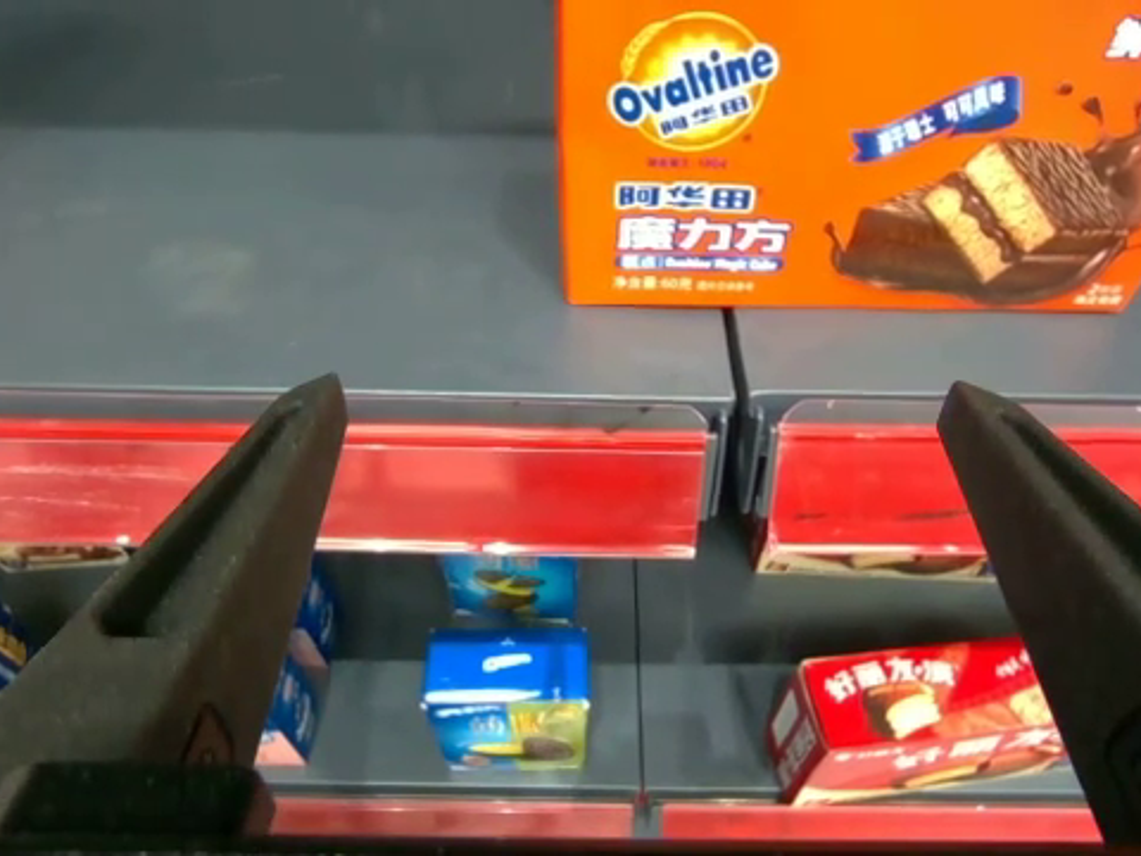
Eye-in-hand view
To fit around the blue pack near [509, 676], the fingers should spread 9.8 cm.
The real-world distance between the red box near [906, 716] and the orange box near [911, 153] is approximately 38.6 cm.
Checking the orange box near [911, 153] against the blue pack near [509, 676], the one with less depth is the orange box.
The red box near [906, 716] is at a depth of 47.5 cm.
